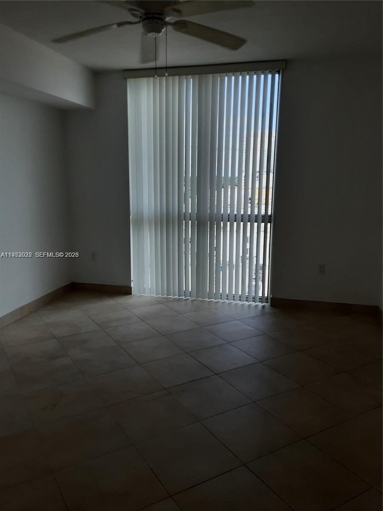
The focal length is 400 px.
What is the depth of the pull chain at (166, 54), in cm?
248.6
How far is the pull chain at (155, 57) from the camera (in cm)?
250.2
